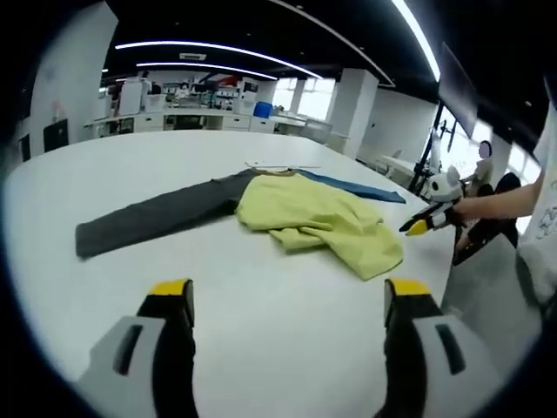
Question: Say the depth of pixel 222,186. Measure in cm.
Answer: About 38.2 centimetres

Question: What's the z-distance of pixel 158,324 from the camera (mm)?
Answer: About 52 millimetres

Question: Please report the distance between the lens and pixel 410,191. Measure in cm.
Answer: About 99.7 centimetres

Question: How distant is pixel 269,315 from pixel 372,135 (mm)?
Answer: About 5745 millimetres

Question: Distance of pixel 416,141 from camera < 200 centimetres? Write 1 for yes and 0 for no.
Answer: 0

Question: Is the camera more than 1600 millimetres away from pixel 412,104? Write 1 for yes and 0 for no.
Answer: 1

